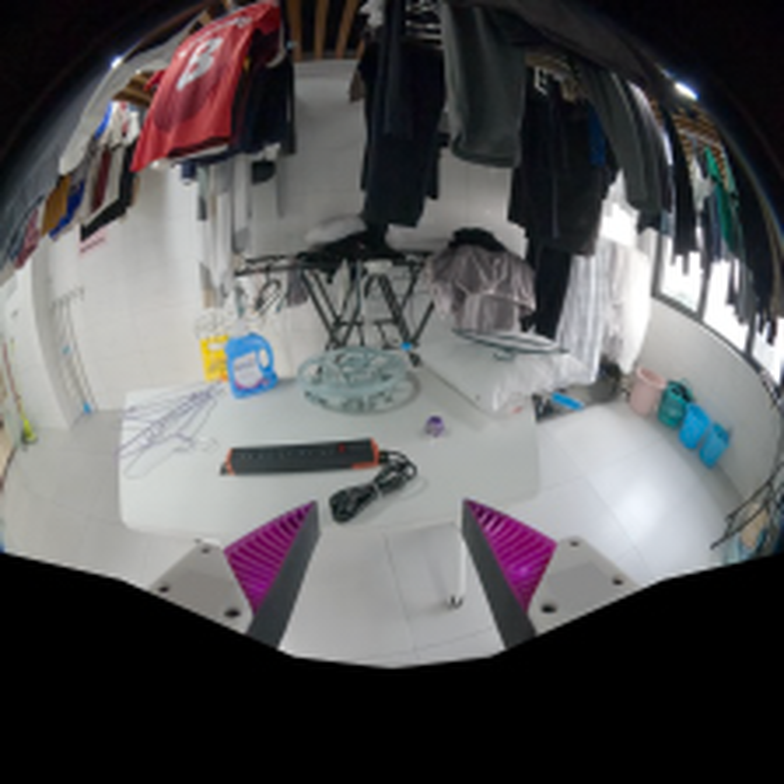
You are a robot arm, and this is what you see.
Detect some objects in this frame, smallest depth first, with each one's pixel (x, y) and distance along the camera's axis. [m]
1. black power strip: [348, 453], 0.616 m
2. purple tape roll: [435, 425], 0.715 m
3. blue detergent bottle: [250, 358], 0.824 m
4. black folding rack: [313, 267], 1.309 m
5. black pants: [551, 267], 1.454 m
6. yellow detergent bottle: [211, 348], 1.638 m
7. pink bucket: [649, 386], 1.981 m

